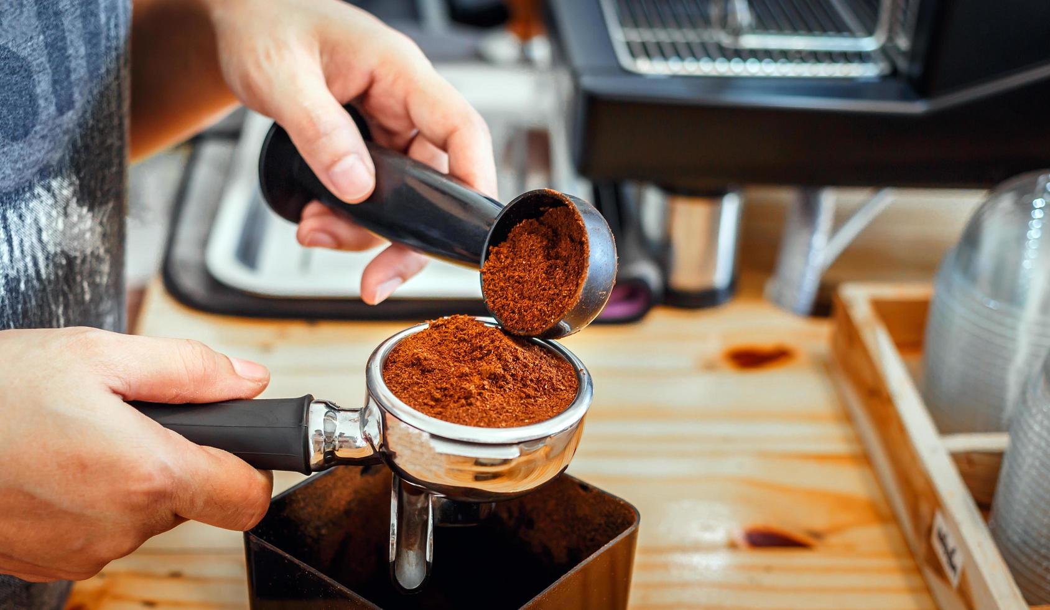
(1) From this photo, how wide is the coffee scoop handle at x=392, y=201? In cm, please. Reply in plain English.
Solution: The breadth of the coffee scoop handle at x=392, y=201 is about 2.8cm.
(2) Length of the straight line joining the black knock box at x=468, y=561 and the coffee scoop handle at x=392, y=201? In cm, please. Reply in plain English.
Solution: In the real scene, the black knock box at x=468, y=561 and the coffee scoop handle at x=392, y=201 are separated by 12.2cm, point to point.
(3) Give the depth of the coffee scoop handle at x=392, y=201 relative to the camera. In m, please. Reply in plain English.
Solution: The coffee scoop handle at x=392, y=201 lies at roughly 0.466m from the camera.
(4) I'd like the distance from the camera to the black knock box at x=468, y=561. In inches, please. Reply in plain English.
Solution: The depth of the black knock box at x=468, y=561 is 17.7in.
